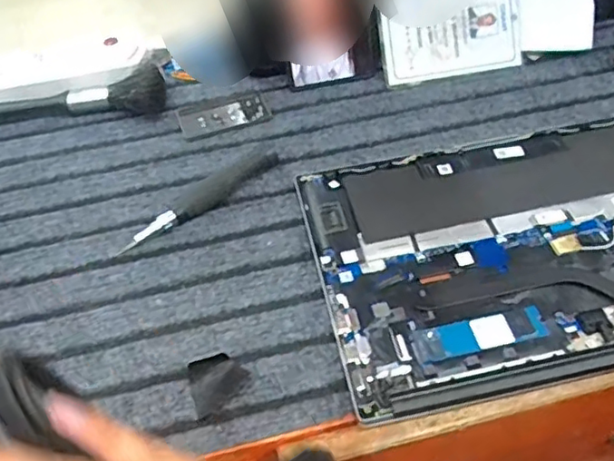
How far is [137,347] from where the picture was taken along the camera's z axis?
0.409 meters

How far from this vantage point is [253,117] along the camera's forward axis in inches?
22.11

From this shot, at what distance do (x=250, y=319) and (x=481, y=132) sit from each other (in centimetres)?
26.7

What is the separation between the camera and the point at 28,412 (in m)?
0.195

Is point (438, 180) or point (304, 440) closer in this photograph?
point (304, 440)

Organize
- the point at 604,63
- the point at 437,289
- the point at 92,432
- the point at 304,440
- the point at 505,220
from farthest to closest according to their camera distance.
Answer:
the point at 604,63 → the point at 505,220 → the point at 437,289 → the point at 304,440 → the point at 92,432

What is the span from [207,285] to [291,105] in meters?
0.212

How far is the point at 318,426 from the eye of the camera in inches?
14.33

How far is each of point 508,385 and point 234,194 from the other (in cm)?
25.5

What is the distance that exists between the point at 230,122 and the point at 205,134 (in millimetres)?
27

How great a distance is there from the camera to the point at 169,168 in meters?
0.524

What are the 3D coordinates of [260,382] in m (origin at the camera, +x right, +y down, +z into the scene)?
(-0.029, 0.095, 0.383)

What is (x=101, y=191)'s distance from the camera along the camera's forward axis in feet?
1.677

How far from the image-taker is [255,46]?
0.574m

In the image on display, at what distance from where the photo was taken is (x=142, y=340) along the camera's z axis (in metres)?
0.412

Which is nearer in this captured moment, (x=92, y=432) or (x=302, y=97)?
(x=92, y=432)

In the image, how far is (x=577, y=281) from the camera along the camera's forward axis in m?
0.398

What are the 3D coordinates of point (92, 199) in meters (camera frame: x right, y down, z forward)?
(-0.174, -0.025, 0.505)

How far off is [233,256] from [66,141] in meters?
0.217

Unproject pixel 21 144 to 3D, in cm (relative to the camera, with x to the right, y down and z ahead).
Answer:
(-25.6, -7.7, 55.9)

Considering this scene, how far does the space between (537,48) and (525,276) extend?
0.286m

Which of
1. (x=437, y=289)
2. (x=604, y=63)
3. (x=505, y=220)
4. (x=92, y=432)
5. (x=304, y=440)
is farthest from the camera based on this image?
(x=604, y=63)

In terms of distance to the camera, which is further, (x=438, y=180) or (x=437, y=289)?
(x=438, y=180)
